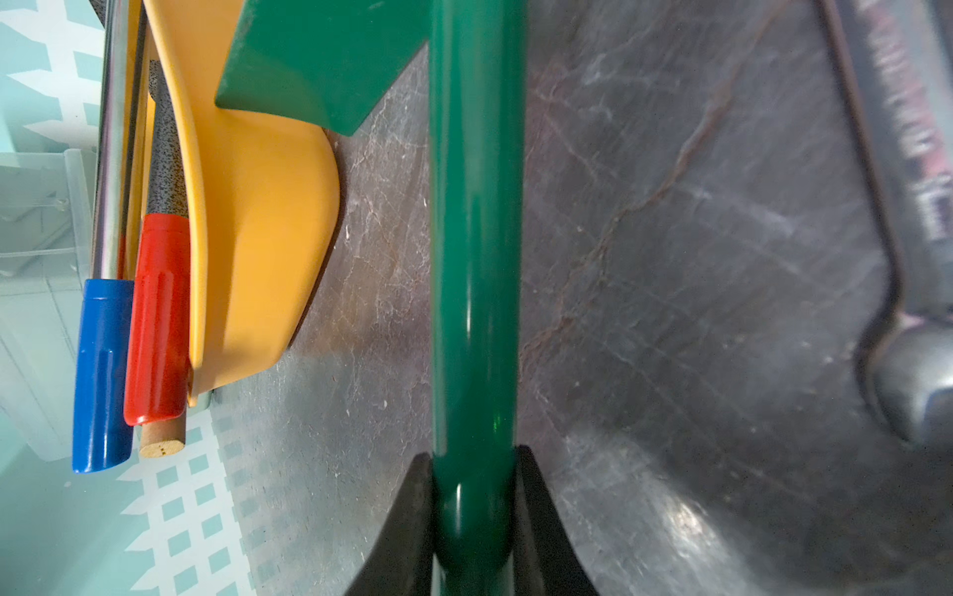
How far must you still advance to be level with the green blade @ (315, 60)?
Close to 87 mm.

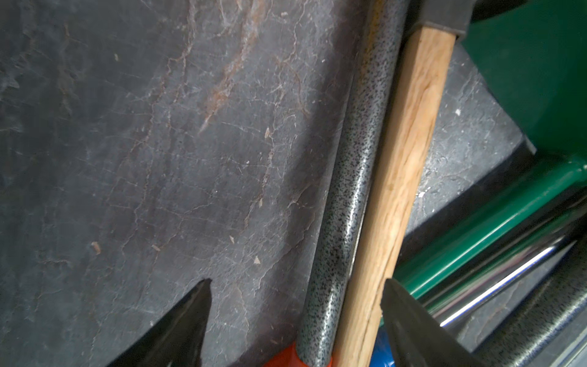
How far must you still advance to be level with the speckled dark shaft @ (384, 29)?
Close to 79 mm.

